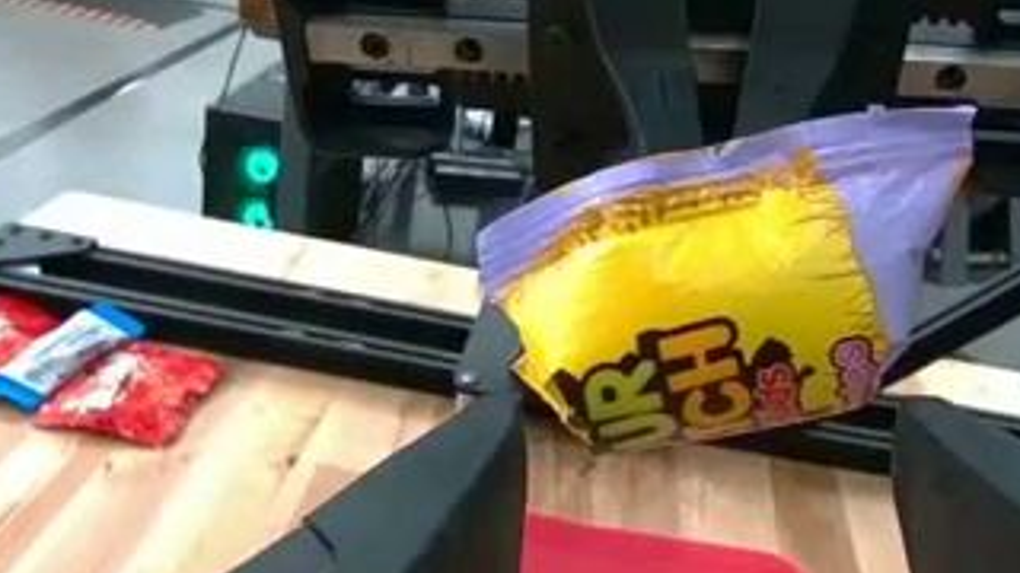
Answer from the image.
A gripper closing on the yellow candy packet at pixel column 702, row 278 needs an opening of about 0.04 meters.
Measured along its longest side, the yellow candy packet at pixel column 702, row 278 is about 0.05 meters.
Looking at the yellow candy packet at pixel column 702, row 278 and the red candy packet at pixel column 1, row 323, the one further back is the red candy packet.
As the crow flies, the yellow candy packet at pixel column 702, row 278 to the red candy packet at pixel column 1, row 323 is 0.60 meters.
